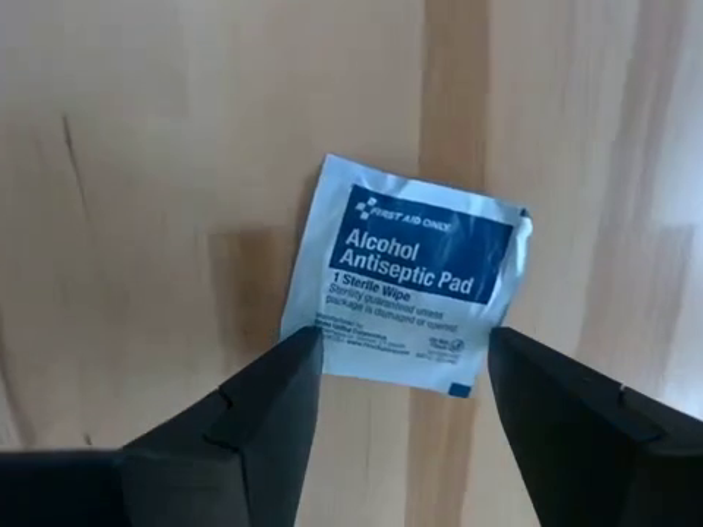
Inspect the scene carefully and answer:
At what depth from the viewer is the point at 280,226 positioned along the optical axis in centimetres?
9.5

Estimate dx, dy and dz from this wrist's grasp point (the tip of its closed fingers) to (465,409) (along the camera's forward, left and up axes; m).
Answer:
(0.011, -0.015, -0.018)

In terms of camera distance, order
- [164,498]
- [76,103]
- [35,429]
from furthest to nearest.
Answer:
[35,429] → [76,103] → [164,498]

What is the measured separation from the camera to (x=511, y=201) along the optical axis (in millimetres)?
99

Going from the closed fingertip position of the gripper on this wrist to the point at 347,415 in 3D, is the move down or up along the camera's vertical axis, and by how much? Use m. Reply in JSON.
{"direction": "down", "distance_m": 0.018}

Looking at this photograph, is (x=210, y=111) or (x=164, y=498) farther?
(x=210, y=111)

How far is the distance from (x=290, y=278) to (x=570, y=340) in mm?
71

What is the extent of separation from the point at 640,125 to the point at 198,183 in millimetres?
90

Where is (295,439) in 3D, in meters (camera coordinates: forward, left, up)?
(0.083, 0.010, -0.031)

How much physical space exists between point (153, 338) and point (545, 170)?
0.09m

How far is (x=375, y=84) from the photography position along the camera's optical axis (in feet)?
0.29

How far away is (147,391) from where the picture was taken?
10.5 cm

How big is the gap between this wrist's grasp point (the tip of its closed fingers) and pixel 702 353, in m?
0.08

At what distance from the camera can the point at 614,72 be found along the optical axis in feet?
0.30

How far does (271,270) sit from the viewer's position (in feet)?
0.32

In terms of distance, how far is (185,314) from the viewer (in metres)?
0.10

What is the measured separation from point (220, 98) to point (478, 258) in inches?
2.39

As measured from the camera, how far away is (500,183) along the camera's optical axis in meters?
0.10

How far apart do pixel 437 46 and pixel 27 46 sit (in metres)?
0.07

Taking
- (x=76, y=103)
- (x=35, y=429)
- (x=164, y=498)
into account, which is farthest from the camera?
(x=35, y=429)

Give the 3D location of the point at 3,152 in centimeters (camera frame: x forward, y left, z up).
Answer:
(8.4, 6.0, 1.9)

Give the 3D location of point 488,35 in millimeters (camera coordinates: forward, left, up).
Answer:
(86, -25, 42)

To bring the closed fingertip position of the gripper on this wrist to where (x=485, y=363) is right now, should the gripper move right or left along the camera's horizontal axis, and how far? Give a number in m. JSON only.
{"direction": "right", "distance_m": 0.019}

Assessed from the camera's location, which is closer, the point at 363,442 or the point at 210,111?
the point at 210,111

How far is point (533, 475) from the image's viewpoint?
0.08m
